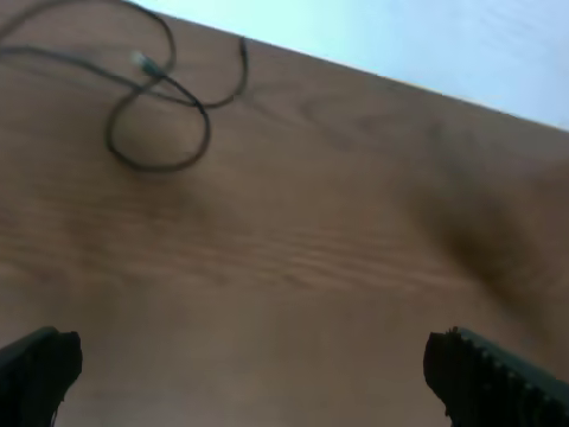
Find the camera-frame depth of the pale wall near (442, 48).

0.603 m.

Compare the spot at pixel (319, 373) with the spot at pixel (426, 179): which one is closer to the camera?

The spot at pixel (319, 373).

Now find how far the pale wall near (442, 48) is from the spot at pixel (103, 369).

0.621 m.

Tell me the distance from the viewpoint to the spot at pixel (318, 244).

0.464 m.

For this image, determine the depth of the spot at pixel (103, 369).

0.315 m.

